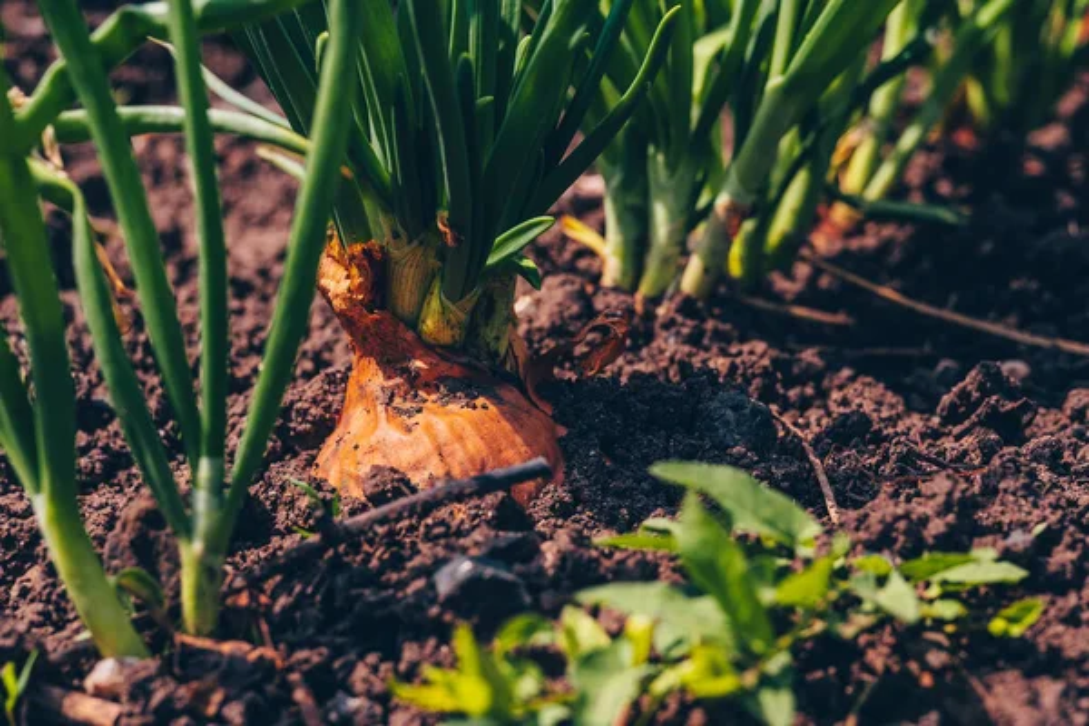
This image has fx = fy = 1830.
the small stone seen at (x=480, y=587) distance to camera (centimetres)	46
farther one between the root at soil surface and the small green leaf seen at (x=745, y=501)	root at soil surface
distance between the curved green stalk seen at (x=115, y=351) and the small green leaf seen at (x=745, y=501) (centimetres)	16
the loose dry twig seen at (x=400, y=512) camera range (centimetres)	49
